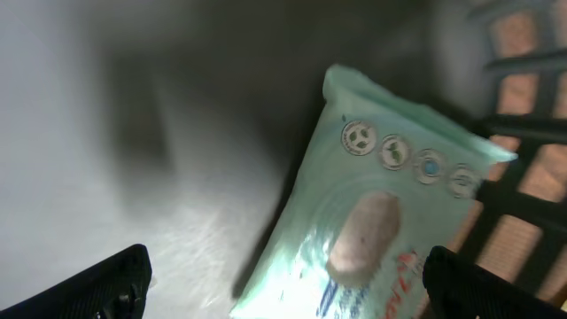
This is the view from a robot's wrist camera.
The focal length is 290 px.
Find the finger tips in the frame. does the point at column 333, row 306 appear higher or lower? The point at column 333, row 306 is lower in the frame.
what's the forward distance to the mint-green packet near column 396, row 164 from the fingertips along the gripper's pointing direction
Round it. Around 4 centimetres to go.
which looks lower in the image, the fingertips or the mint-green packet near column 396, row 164 In the image, the fingertips appear lower than the mint-green packet near column 396, row 164.
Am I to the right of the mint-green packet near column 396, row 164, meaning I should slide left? No
